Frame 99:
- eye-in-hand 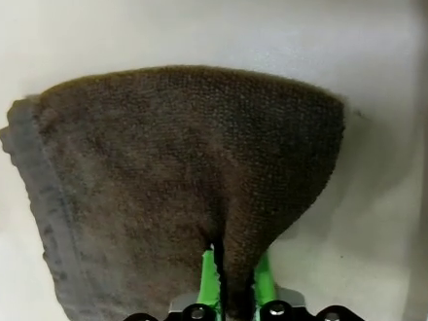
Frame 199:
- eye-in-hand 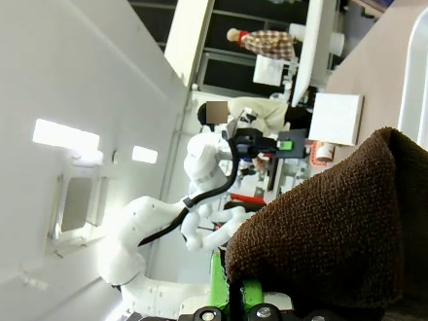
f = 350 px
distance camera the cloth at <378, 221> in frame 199 The cloth at <378, 221> in frame 199 lies at roughly 110 mm from the camera.
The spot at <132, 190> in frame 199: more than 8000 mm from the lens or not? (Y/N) N
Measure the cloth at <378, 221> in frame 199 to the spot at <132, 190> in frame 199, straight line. The real-world distance between the cloth at <378, 221> in frame 199 and the spot at <132, 190> in frame 199 is approximately 4586 mm.
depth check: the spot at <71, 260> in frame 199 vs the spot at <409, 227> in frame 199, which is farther Between the spot at <71, 260> in frame 199 and the spot at <409, 227> in frame 199, the greater distance from the camera belongs to the spot at <71, 260> in frame 199.
